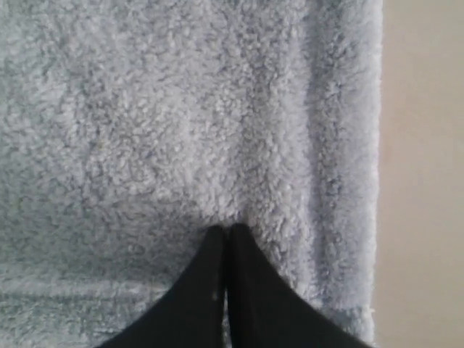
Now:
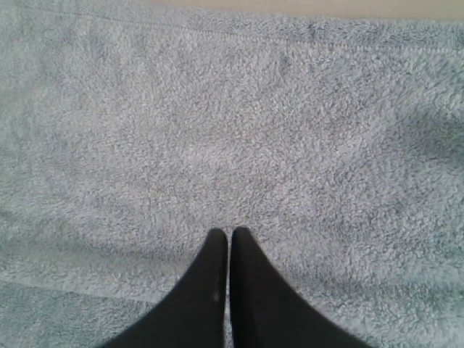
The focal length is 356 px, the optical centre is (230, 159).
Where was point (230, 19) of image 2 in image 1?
out of view
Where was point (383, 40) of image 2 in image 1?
out of view
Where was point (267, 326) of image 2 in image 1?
on the gripper
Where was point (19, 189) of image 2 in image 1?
out of view
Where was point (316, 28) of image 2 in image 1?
out of view
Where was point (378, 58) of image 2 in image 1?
out of view
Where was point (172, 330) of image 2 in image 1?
on the gripper
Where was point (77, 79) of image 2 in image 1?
out of view
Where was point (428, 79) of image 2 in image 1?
out of view
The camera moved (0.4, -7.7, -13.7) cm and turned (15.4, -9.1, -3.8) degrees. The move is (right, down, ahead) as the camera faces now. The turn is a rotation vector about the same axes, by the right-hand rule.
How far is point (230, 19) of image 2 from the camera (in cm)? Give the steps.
Same point in image 1: out of view, so can't triangulate
Depth ≈ 27.0 cm
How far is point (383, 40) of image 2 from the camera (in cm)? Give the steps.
Same point in image 1: out of view, so can't triangulate
Depth ≈ 23.5 cm
